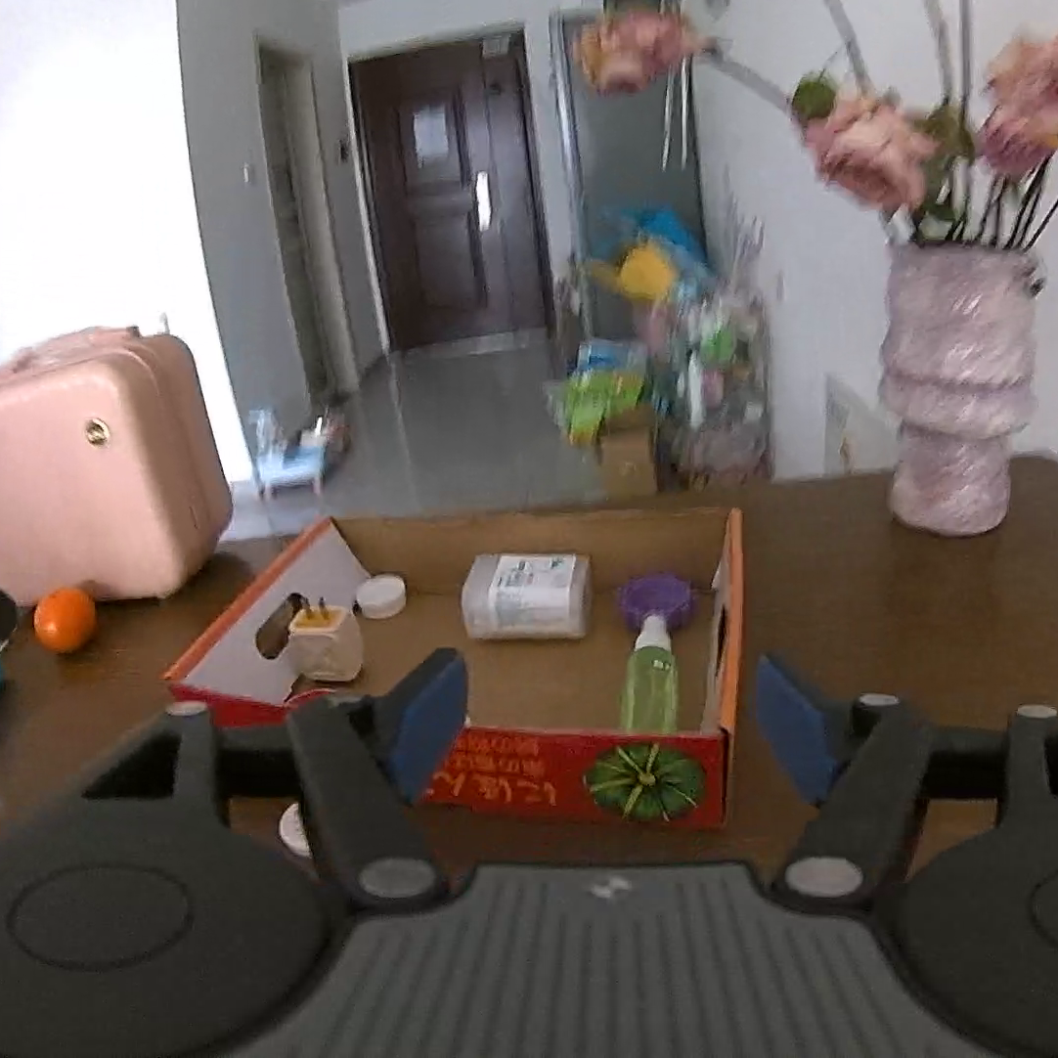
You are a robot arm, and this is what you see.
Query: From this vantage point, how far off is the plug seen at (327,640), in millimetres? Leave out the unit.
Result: 449
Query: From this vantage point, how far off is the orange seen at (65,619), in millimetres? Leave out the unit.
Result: 504
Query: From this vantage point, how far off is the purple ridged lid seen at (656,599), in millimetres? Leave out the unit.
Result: 501
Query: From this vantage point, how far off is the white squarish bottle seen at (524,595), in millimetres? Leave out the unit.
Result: 488
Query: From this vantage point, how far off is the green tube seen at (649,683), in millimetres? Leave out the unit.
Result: 422
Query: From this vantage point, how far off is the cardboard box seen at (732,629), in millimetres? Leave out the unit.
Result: 382
